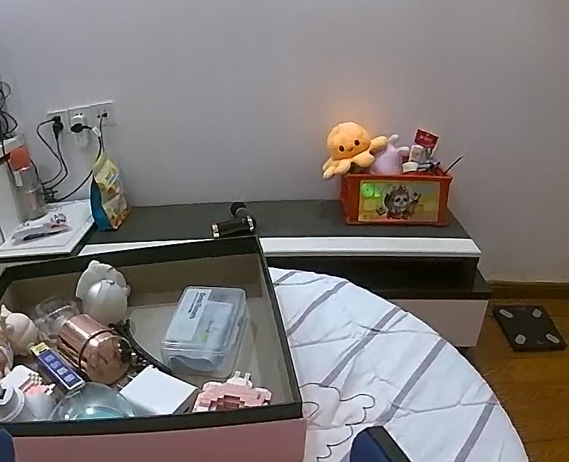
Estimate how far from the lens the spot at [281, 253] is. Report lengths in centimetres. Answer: 120 cm
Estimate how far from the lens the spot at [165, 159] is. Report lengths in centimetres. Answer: 148 cm
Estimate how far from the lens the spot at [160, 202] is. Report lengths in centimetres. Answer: 154 cm
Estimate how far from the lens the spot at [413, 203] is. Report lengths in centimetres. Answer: 133 cm
